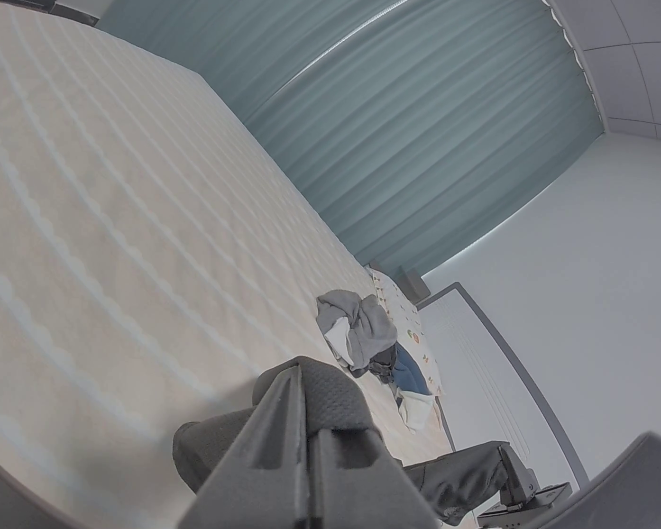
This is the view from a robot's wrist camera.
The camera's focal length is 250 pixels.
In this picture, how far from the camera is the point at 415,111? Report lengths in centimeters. The camera is 136.7 centimeters from the point at 415,111.
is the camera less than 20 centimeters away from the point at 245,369 No
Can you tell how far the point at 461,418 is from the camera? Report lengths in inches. I'd estimate 36.9 inches.
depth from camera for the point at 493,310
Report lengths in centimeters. Roughly 126.6 centimeters.
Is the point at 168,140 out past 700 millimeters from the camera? No
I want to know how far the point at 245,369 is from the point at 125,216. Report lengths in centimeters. Looks like 26.9 centimeters.
